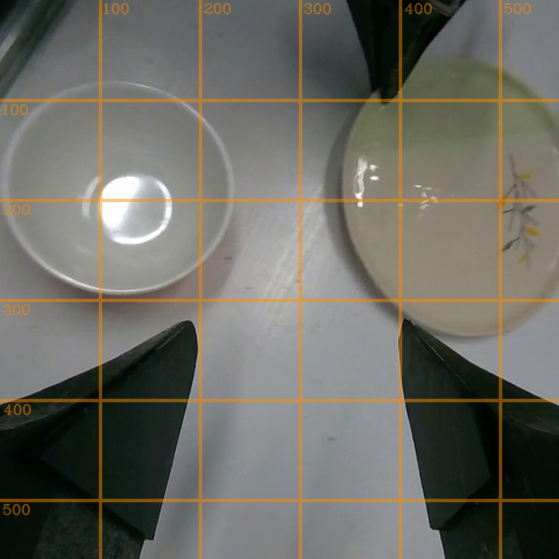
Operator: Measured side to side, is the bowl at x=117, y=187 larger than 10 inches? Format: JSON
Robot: {"answer": false}
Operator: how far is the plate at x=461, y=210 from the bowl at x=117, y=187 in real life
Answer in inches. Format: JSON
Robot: {"answer_in": 9.9}
